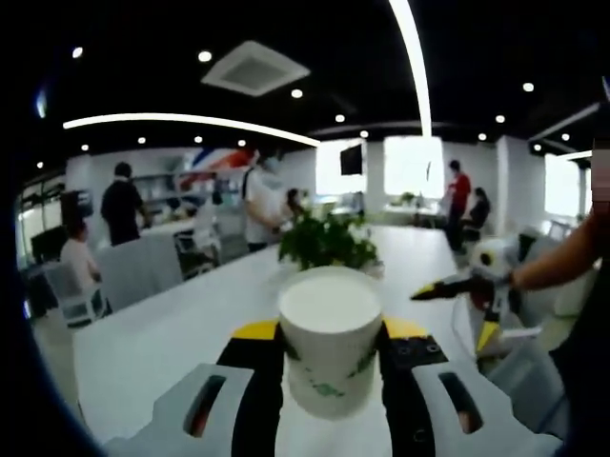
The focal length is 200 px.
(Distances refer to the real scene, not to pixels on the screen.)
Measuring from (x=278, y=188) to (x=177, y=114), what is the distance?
2.570 meters

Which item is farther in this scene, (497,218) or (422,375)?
(497,218)

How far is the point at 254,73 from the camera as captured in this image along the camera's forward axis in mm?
1593

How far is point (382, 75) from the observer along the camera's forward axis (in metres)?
2.315

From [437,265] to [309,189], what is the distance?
18.844ft

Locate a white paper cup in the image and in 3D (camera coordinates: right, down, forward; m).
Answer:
(329, 348), at (0.002, 0.048, 0.075)

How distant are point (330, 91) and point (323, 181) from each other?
3384 mm

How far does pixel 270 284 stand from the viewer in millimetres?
853

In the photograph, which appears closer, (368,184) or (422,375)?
(422,375)

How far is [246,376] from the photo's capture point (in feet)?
0.184

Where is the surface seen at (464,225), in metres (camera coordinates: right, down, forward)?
(1.907, -0.122, 2.315)

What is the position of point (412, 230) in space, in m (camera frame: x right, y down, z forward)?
(0.787, -0.029, 1.731)

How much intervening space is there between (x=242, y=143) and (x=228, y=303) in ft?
19.404

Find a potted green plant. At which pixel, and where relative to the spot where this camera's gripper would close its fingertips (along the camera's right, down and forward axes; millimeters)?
(329, 243), offset (16, -19, 583)

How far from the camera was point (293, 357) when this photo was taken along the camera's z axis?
88mm

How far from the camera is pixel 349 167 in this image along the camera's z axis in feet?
7.109

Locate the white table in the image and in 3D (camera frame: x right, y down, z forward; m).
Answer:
(191, 333), at (-0.426, 0.316, 0.483)

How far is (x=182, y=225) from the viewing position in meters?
2.451

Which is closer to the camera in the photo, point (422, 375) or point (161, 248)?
point (422, 375)

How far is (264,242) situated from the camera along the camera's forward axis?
58.12 inches
